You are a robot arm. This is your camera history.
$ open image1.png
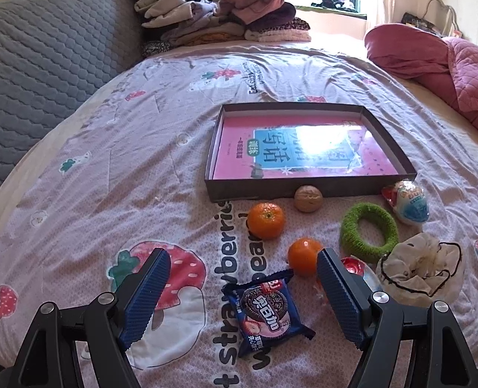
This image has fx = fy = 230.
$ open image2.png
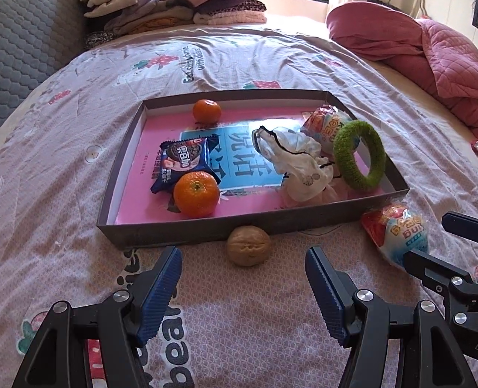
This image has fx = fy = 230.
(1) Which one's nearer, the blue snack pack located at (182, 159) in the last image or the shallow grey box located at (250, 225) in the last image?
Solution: shallow grey box
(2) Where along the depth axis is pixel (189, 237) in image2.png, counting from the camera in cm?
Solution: 18.2
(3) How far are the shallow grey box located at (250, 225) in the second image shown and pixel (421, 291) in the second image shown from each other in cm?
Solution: 17.6
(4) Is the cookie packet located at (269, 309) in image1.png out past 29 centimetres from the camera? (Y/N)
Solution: N.
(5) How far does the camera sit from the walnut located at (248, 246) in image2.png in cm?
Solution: 16.3
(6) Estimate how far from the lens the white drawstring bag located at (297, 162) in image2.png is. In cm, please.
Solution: 16.9
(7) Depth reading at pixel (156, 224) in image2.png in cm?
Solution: 16.6
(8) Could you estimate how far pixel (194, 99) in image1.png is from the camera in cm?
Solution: 51.0
